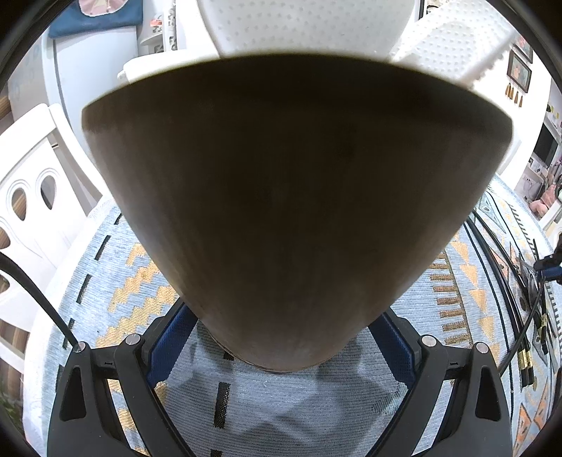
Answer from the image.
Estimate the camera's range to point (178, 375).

~0.103 m

